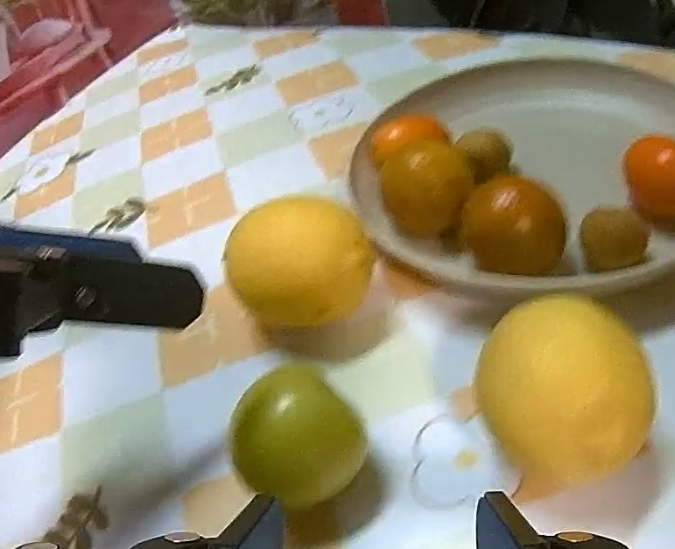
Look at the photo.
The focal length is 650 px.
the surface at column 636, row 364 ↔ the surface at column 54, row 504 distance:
23.5 cm
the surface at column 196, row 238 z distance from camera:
36.3 cm
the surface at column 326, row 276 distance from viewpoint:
25.5 cm
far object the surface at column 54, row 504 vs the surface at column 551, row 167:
the surface at column 551, row 167
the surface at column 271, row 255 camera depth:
25.9 cm
